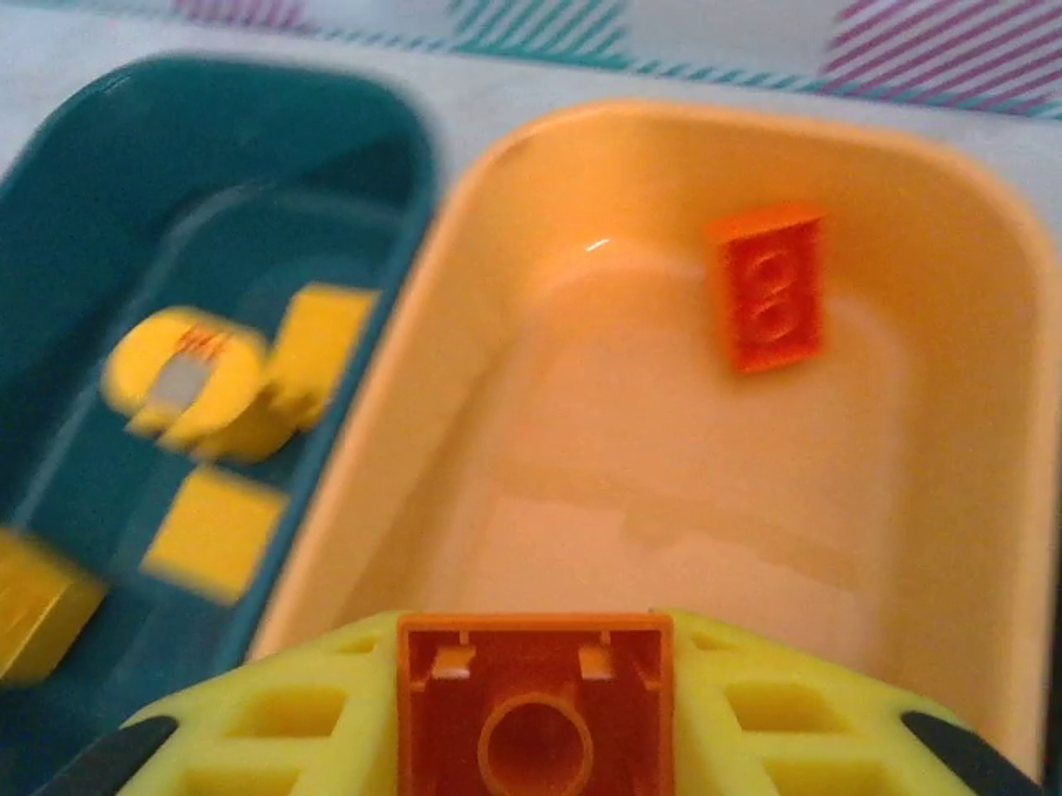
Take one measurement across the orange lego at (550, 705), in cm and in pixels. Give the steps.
Real size ≈ 2.8 cm
Edge pixels: (397, 705), (672, 705)
Apparent size = 672 - 397 = 275 px
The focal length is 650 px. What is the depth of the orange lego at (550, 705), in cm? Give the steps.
Distance = focal length × real size / apparent size = 650 × 2.8 / 275 = 6.6 cm
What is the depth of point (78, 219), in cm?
25.2
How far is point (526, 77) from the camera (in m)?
0.308
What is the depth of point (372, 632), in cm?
8.2
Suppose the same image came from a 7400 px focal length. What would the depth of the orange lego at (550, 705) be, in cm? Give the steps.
Distance = focal length × real size / apparent size = 7400 × 2.8 / 275 = 75.3 cm
